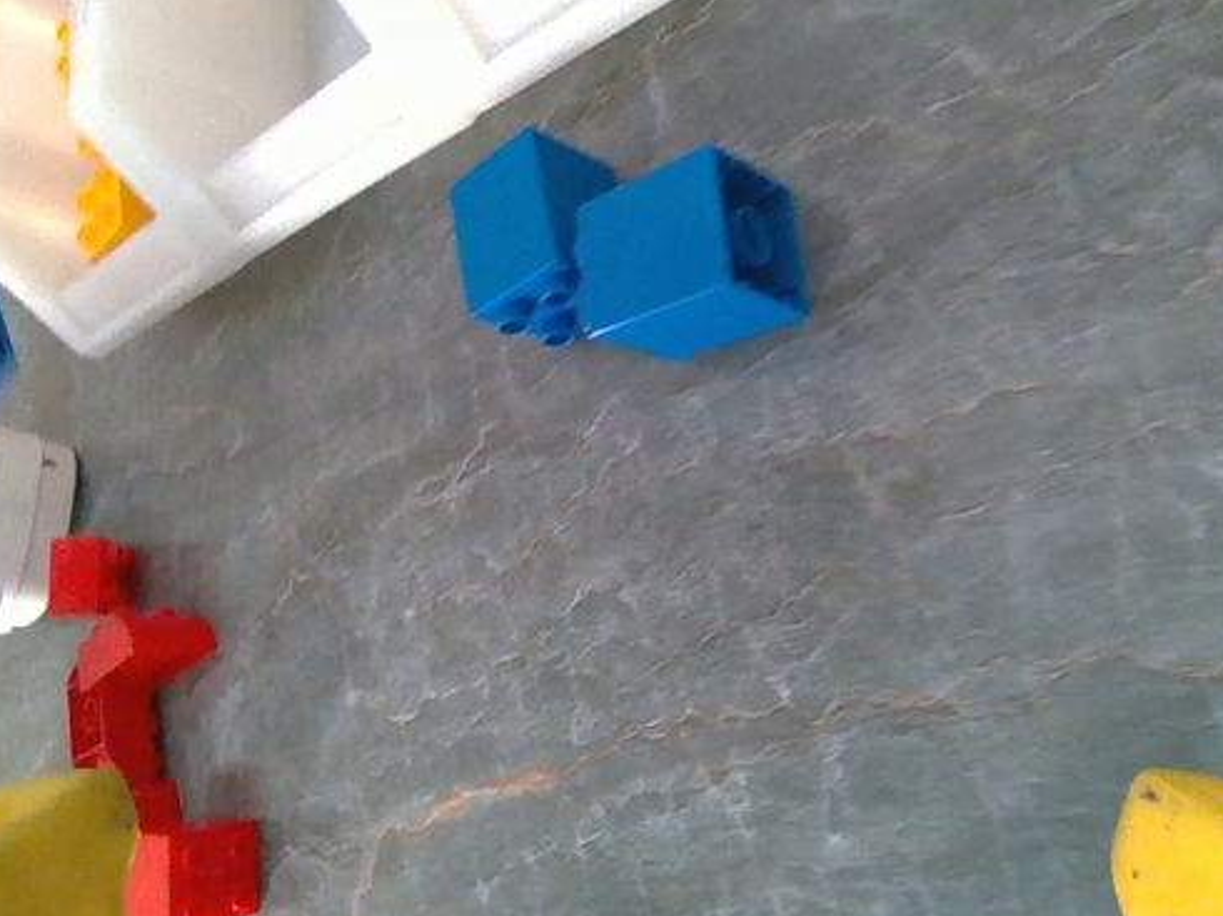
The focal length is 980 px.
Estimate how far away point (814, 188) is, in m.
0.220
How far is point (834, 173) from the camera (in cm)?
21.7
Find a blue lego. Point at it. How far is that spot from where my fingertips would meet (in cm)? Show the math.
Where the fingertips would meet: at (627, 818), depth: about 9.3 cm
Blue lego: at (522, 195), depth: about 23.6 cm
Forward = object depth - fingertip depth = 23.6 - 9.3 = 14.3 cm
Right of the fingertips: about -2.5 cm
Down from the fingertips: about -9.7 cm
Straight-line distance = sqrt(forward^2 + right^2 + down^2) = sqrt(14.3^2 + (-2.5)^2 + (-9.7)^2) = 17.5 cm
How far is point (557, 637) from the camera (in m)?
0.256
